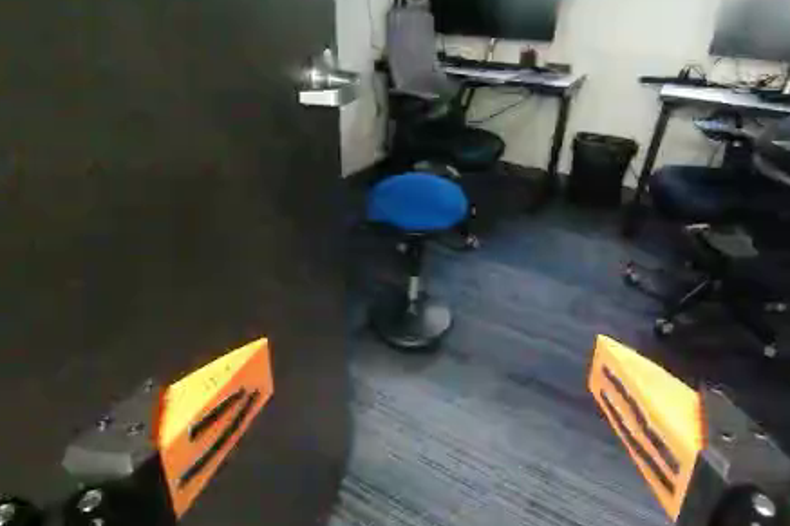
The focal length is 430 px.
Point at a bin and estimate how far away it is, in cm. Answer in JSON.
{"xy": [602, 167], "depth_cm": 262.7}
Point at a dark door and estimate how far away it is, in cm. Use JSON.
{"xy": [64, 197], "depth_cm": 28.4}
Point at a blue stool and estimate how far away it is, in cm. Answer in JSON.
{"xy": [418, 205], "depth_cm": 133.1}
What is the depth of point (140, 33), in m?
0.322
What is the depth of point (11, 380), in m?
0.268
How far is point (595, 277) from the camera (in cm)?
203.2
